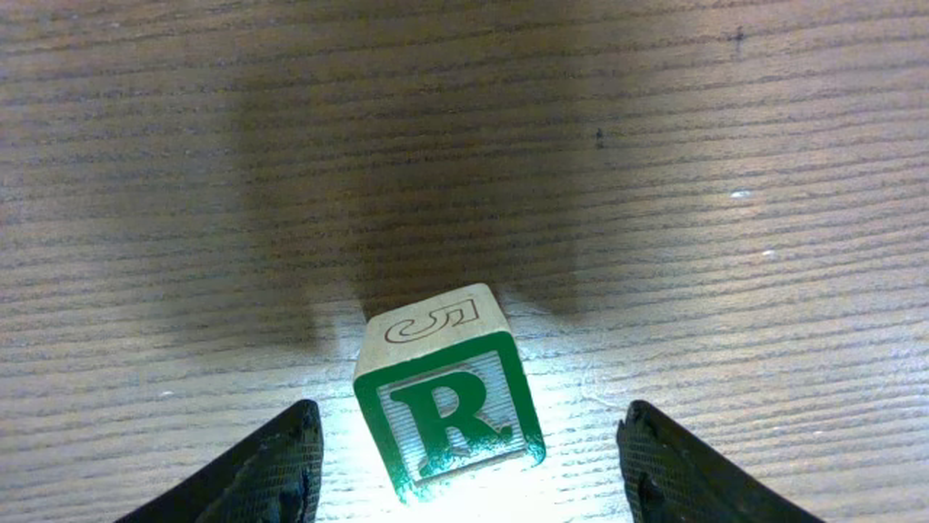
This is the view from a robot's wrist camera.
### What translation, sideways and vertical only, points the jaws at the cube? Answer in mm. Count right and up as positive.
(-3, 14)

